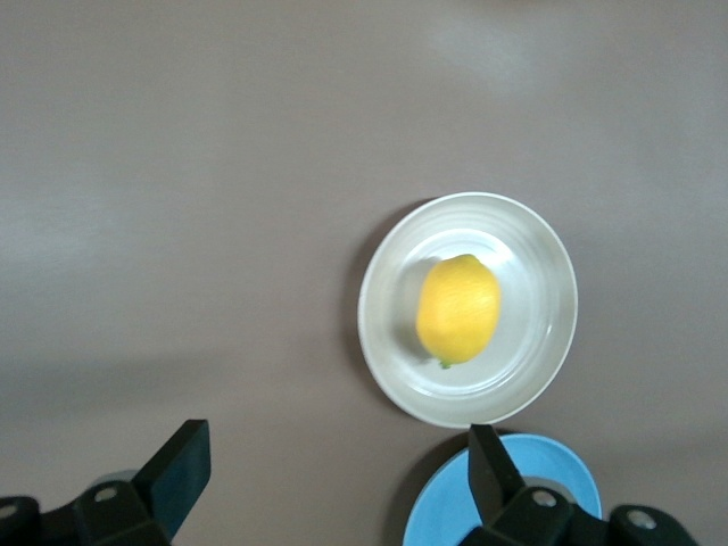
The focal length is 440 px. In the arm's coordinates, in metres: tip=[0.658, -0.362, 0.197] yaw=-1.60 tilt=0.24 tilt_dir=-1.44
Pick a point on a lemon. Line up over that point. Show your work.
Lemon: pixel (458, 312)
Going straight down, the gripper lands at: (297, 343)
Gap right in the picture: about 0.110 m
Gap up in the picture: about 0.028 m
Picture right, in the arm's axes = (cos(yaw), sin(yaw)) = (cos(-1.60), sin(-1.60)) = (-0.029, -1.000)
Picture up, in the arm's axes = (-sin(yaw), cos(yaw)) = (1.000, -0.029)
Move = gap right * picture right + gap up * picture up = 0.110 * (-0.029, -1.000) + 0.028 * (1.000, -0.029) = (0.025, -0.111) m
Goal = tip + move = (0.658, -0.362) + (0.025, -0.111) = (0.683, -0.473) m
Distance to move = sqrt(0.025^2 + (-0.111)^2) = 0.114 m
Lined up before moving (within 0.02 m)? 0.114 >= 0.02, so no
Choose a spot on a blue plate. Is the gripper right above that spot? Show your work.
Blue plate: pixel (444, 516)
Going straight down, the gripper lands at: (297, 343)
Gap right in the picture: about 0.124 m
Gap up in the picture: about -0.162 m
Picture right, in the arm's axes = (cos(yaw), sin(yaw)) = (cos(-1.60), sin(-1.60)) = (-0.029, -1.000)
Picture up, in the arm's axes = (-sin(yaw), cos(yaw)) = (1.000, -0.029)
Move = gap right * picture right + gap up * picture up = 0.124 * (-0.029, -1.000) + (-0.162) * (1.000, -0.029) = (-0.166, -0.119) m
Goal = tip + move = (0.658, -0.362) + (-0.166, -0.119) = (0.492, -0.481) m
Distance to move = sqrt((-0.166)^2 + (-0.119)^2) = 0.204 m
Lined up (within 0.02 m)? 0.204 >= 0.02, so no
